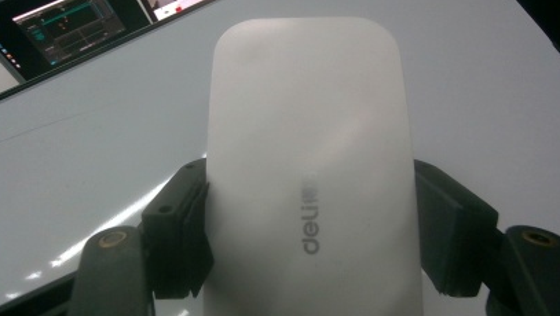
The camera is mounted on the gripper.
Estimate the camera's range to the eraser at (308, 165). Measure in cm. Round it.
9 cm.
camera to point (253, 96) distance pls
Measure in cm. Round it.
9 cm.
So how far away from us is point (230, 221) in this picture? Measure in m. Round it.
0.08 m.
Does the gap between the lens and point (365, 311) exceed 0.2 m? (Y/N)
N.
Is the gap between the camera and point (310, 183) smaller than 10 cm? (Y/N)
Y.
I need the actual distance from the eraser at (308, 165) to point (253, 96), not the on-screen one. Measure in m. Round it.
0.03 m.
